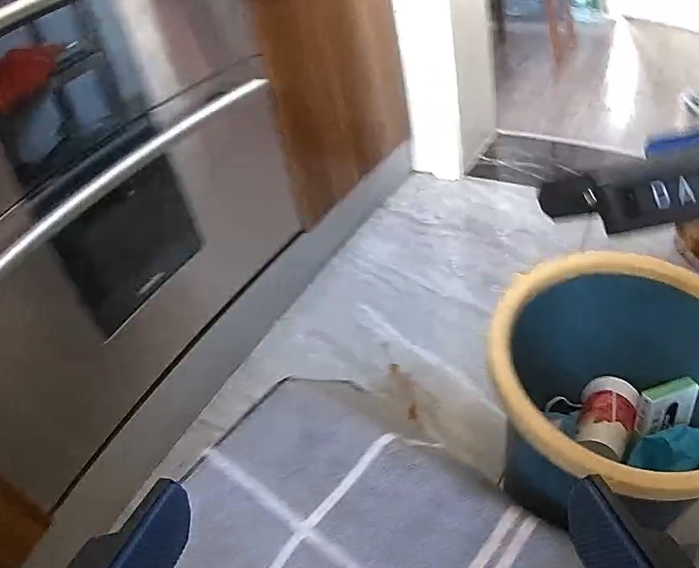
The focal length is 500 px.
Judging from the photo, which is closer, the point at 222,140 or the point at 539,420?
the point at 539,420

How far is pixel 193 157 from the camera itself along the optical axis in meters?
0.604

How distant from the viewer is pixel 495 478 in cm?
54.7

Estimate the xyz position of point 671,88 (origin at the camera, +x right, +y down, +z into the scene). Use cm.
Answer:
(121.3, -80.4, 153.6)

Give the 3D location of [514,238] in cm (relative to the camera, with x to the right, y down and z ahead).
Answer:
(30.9, -9.1, 90.7)

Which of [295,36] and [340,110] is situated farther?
[340,110]

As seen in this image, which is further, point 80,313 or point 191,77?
point 191,77

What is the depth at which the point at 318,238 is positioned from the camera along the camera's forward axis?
0.890 meters

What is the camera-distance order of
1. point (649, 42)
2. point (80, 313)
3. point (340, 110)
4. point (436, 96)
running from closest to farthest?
point (80, 313) < point (340, 110) < point (436, 96) < point (649, 42)

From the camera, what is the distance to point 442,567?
0.899 feet

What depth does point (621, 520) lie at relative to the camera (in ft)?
0.260

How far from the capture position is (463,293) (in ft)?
2.665

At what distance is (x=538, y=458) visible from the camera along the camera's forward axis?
1.096ft

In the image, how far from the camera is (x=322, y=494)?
33.1 cm

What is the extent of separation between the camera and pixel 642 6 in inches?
102.14

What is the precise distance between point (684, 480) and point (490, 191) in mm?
874

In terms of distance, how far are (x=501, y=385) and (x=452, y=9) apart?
85.9 cm

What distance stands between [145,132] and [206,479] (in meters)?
0.393

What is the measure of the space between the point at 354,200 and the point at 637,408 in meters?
0.669

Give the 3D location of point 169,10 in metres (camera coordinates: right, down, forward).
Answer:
(-0.215, -0.333, 0.506)

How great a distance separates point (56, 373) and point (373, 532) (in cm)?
39.7

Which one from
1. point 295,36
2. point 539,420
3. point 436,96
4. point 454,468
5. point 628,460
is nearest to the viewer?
point 539,420

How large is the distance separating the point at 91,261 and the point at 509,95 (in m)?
1.445
